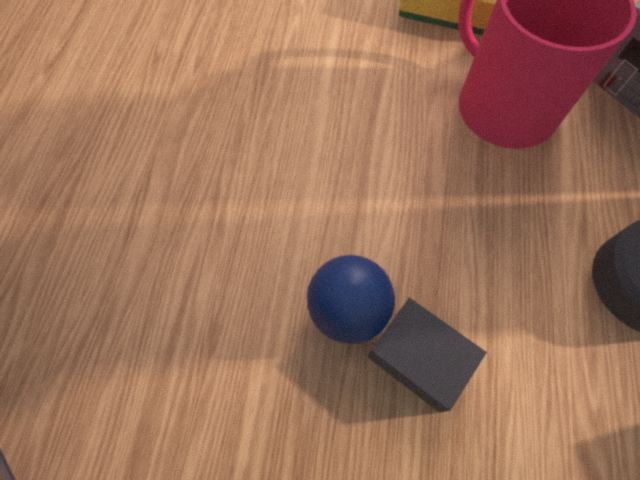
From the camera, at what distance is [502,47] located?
29.7 centimetres

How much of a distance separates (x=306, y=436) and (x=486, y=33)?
0.987 feet

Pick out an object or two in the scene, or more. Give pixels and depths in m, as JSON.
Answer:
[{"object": "block", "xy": [427, 356], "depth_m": 0.270}]

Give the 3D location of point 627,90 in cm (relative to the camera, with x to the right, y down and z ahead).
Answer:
(25.5, -12.4, 36.7)

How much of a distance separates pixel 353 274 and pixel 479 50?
0.657 feet

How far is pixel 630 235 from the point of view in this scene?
0.959ft

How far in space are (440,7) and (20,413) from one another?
45.8 centimetres

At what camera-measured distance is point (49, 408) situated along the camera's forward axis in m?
0.289

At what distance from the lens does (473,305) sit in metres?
0.311

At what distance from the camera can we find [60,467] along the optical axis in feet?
0.903

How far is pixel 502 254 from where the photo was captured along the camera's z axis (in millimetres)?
326

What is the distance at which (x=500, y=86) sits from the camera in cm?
31.7

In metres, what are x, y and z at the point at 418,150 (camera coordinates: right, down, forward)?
(0.081, -0.073, 0.364)

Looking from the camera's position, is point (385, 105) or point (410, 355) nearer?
point (410, 355)

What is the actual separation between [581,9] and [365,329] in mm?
280

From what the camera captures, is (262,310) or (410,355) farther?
(262,310)

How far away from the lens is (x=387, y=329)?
0.907 feet

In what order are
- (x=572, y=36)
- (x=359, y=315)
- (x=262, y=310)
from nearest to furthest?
1. (x=359, y=315)
2. (x=262, y=310)
3. (x=572, y=36)
